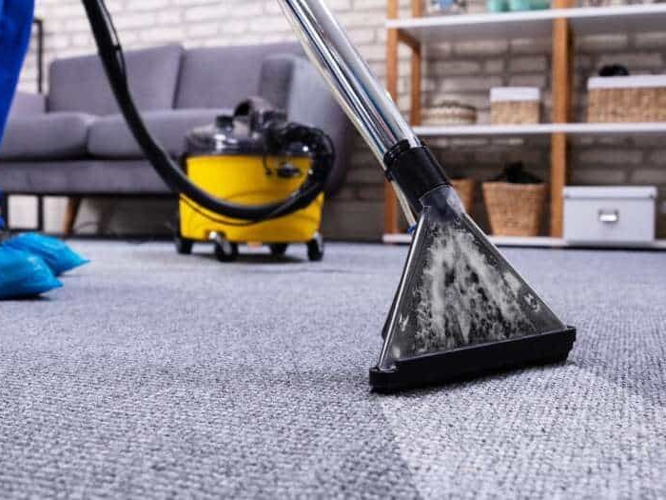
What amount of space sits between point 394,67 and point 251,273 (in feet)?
5.19

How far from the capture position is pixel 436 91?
10.8ft

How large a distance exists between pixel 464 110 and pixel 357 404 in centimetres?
246

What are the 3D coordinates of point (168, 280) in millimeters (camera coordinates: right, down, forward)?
(-302, 56, 1443)

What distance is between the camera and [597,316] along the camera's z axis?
1029 millimetres

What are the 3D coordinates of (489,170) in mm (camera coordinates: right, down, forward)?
(626, -316, 3209)

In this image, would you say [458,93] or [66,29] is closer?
[458,93]

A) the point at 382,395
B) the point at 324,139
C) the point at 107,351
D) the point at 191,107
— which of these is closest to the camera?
the point at 382,395

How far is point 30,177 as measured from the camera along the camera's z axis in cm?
310

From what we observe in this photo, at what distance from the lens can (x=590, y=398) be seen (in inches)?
22.8

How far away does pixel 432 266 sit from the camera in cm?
62

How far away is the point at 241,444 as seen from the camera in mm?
453

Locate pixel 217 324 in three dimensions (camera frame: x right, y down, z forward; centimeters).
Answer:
(-13, 9, 92)

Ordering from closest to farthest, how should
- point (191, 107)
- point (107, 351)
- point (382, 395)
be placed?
1. point (382, 395)
2. point (107, 351)
3. point (191, 107)

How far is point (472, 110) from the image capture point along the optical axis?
292 centimetres

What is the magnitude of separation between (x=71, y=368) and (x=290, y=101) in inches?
85.0

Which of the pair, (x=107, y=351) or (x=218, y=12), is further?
(x=218, y=12)

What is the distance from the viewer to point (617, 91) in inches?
107

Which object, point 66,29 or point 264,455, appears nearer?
point 264,455

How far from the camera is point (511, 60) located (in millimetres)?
3208

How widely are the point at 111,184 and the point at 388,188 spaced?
106 cm

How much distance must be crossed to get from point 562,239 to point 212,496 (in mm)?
2465

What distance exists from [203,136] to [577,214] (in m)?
1.31
